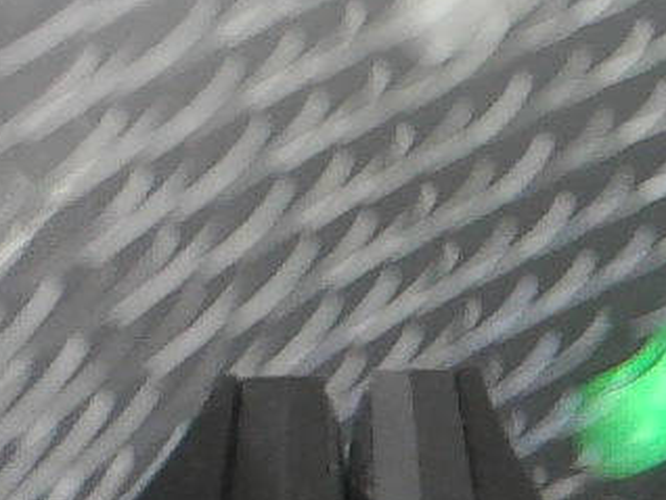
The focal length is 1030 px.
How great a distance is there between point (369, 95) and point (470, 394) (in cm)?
15.3

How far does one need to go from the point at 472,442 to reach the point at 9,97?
0.606 feet

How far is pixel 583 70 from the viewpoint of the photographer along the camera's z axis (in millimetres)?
250

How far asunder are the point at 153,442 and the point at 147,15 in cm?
11.0

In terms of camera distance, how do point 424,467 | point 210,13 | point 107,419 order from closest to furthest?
point 424,467 → point 210,13 → point 107,419

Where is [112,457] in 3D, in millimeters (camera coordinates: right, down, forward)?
(-57, 53, 271)

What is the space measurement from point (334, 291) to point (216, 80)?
6.1 cm

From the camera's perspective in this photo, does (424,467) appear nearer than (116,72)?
Yes

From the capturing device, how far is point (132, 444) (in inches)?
10.65

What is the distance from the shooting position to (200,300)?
261mm

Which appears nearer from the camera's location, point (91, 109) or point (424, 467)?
point (424, 467)

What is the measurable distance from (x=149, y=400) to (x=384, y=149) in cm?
8.8

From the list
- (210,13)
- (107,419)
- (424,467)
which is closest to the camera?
(424,467)

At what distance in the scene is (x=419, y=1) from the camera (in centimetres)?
24.6

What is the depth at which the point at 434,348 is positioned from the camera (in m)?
0.27

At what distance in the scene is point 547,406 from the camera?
27.2 cm

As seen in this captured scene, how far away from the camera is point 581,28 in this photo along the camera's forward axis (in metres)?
0.25

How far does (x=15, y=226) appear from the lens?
0.26m

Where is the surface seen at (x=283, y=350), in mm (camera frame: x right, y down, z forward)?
(-13, 26, 265)

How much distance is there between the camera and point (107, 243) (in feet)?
0.84

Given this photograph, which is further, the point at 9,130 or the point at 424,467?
the point at 9,130

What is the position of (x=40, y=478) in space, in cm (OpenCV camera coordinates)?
(-7.5, 5.8, 27.1)

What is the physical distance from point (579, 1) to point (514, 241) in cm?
6.2
